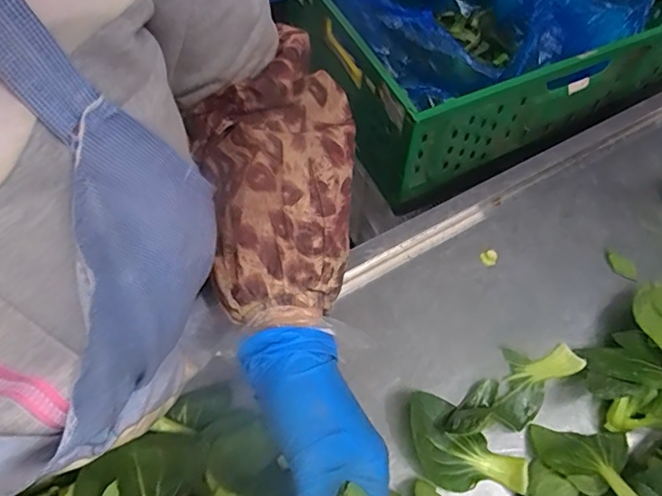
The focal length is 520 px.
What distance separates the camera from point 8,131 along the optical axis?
0.168 metres

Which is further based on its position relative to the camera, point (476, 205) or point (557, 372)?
point (476, 205)

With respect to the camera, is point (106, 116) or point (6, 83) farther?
point (106, 116)

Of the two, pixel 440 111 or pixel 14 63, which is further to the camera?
pixel 440 111

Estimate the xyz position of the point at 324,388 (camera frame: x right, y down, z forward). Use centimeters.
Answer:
(-0.3, 7.5, 28.7)

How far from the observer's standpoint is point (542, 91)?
0.692 m

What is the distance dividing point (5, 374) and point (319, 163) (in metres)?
0.190

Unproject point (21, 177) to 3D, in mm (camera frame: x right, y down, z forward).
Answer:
(-103, -24, 177)

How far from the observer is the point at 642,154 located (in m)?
0.571

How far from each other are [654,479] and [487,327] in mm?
160

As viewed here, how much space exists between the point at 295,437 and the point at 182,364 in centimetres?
14.2

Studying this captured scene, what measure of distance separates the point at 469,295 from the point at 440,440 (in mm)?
130

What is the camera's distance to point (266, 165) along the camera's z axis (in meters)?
0.323

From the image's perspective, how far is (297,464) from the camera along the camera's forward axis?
26.6cm

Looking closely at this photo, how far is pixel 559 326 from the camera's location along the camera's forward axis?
18.31 inches

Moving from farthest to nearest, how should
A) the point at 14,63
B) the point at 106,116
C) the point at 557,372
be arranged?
the point at 557,372 → the point at 106,116 → the point at 14,63

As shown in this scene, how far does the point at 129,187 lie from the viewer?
0.707 ft

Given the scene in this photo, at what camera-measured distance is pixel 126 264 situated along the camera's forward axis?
221 millimetres

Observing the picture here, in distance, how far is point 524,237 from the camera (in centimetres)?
50.4

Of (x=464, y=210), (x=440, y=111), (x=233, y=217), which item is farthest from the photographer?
(x=440, y=111)

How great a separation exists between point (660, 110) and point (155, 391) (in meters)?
0.593

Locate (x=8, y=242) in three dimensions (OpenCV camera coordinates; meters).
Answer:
(-0.112, -0.002, 0.188)

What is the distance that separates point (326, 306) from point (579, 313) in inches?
11.08
